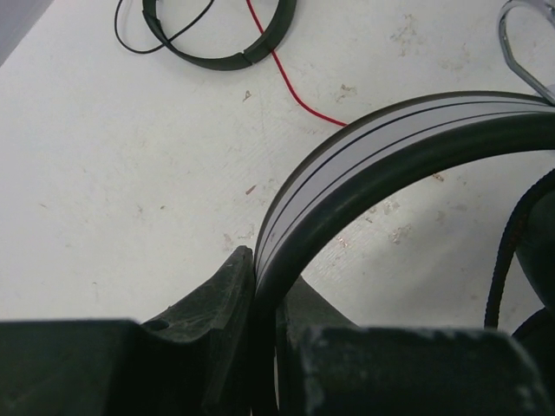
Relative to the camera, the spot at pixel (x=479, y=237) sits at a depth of 29.4 centimetres.
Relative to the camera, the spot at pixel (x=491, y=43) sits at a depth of 30.4 centimetres.
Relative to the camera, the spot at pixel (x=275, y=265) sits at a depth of 8.9 centimetres.
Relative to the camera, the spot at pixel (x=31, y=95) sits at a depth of 45.3 centimetres.
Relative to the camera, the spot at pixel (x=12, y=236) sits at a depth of 44.3 centimetres.
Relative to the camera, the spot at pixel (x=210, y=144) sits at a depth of 37.4 centimetres.
